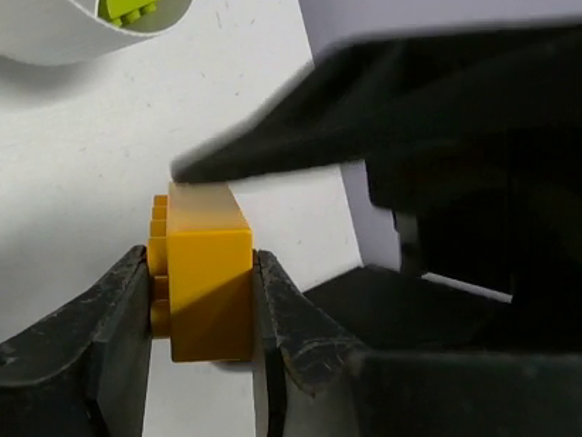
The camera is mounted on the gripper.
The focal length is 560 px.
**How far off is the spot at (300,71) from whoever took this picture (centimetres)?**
Estimated at 64.4 cm.

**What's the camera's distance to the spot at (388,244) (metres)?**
About 0.783 m from the camera.

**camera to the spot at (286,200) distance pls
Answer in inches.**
23.1 in, roughly.

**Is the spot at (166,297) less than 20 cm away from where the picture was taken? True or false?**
true

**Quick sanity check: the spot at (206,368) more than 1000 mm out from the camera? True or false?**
false

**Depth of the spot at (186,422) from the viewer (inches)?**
16.4 in, roughly.

